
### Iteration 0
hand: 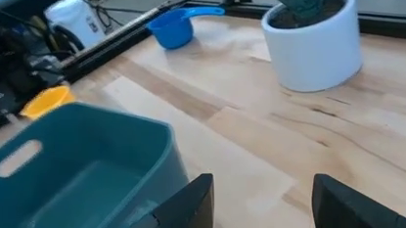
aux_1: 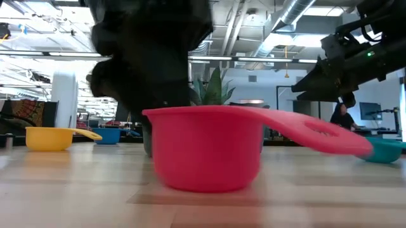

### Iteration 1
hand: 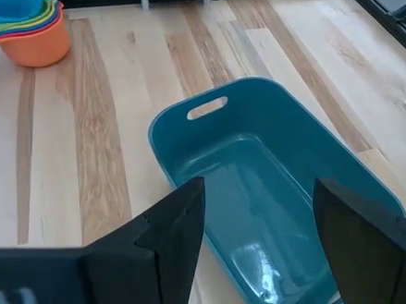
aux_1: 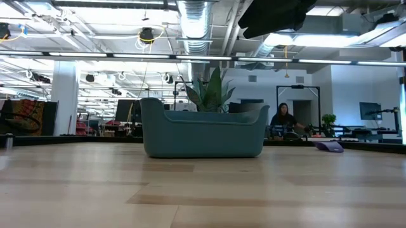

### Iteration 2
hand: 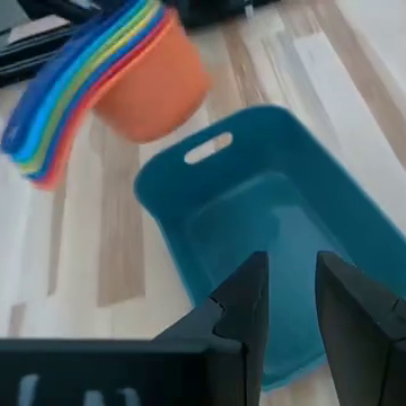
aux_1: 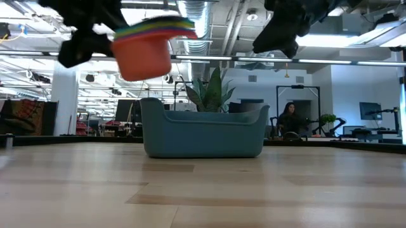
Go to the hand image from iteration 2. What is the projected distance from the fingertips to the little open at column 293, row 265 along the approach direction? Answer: The remaining forward travel before the fingers are even with the little open at column 293, row 265 is 0.183 m.
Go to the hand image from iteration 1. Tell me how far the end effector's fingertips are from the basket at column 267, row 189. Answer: Measured at the fingertips, my distance to the basket at column 267, row 189 is 0.218 m.
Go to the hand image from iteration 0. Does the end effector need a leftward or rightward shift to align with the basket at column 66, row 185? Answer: Relative to my fingers, the basket at column 66, row 185 is on my left.
